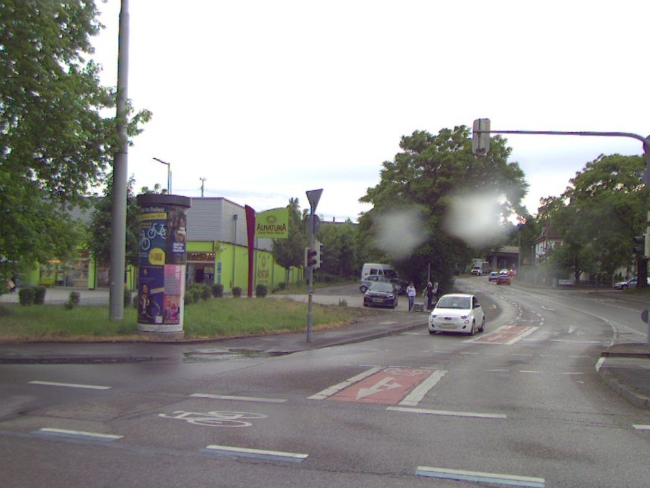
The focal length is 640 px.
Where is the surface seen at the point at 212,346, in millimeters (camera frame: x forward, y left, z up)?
(19671, 3544, -3093)

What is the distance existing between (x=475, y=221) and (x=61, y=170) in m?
39.5

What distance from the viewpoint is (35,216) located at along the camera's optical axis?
56.1 feet

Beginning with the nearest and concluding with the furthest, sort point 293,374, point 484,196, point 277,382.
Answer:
point 277,382 → point 293,374 → point 484,196

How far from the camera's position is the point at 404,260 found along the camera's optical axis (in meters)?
54.5

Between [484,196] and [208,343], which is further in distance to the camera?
[484,196]

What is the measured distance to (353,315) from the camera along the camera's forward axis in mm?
27179

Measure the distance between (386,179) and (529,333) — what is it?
31.3 metres

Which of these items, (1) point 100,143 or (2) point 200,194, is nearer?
(1) point 100,143

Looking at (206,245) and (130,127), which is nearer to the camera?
(130,127)

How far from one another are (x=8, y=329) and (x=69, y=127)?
17.8 ft

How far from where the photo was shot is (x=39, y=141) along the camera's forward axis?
19.7 meters

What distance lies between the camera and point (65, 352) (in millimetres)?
14285

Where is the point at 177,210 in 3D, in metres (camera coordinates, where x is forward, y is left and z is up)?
(18.62, 4.37, 0.94)

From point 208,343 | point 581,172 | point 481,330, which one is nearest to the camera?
point 208,343

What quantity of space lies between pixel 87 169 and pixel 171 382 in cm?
1253

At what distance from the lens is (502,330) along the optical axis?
24.8 m

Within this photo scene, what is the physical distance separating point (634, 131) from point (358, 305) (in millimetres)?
17357

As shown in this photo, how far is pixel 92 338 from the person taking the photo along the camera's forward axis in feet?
53.0

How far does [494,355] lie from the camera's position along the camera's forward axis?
1593 centimetres

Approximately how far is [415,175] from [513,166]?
7757mm

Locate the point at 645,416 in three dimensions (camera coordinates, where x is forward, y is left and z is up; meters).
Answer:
(7.98, -3.89, -2.03)

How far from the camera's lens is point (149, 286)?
59.7 feet
